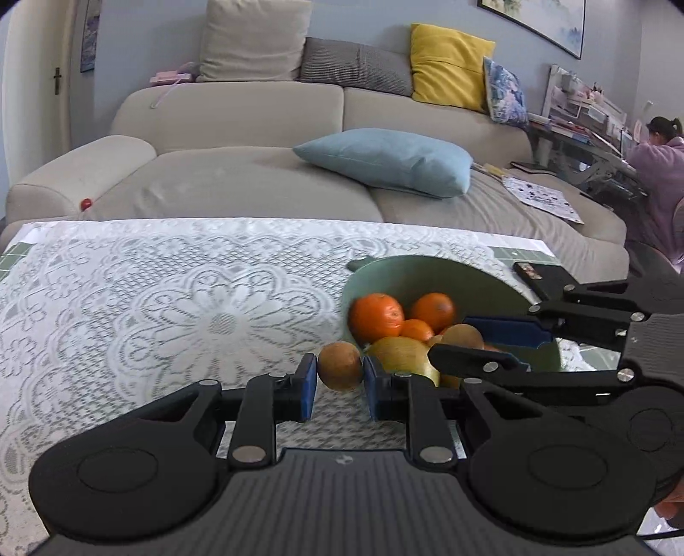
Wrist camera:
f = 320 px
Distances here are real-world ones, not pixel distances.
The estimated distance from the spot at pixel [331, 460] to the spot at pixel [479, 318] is 148mm.
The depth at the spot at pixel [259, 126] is 1083mm.
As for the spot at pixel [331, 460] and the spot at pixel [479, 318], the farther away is the spot at pixel [479, 318].
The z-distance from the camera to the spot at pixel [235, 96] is 1036mm.
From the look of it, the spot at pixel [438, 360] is 161mm from the camera.
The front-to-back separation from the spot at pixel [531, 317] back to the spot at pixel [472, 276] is 171mm.
